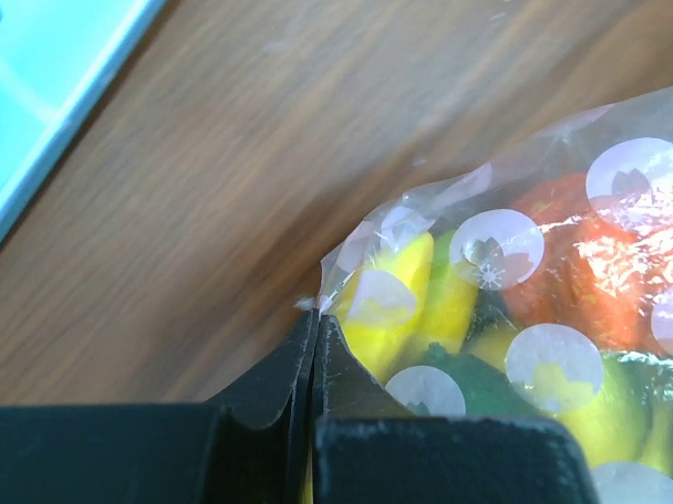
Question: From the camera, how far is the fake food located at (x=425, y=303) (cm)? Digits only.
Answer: 13.6

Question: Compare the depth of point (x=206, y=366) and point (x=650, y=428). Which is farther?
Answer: point (x=206, y=366)

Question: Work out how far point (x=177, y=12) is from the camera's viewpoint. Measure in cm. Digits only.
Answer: 16.5

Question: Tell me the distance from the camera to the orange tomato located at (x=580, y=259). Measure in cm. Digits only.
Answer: 11.8

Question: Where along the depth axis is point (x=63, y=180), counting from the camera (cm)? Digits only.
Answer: 17.1

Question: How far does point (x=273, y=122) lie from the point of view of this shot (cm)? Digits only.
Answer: 17.9

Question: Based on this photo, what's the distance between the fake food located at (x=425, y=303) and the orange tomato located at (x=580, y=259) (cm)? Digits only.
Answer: 4.6

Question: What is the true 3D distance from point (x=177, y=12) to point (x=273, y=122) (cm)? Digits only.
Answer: 5.4

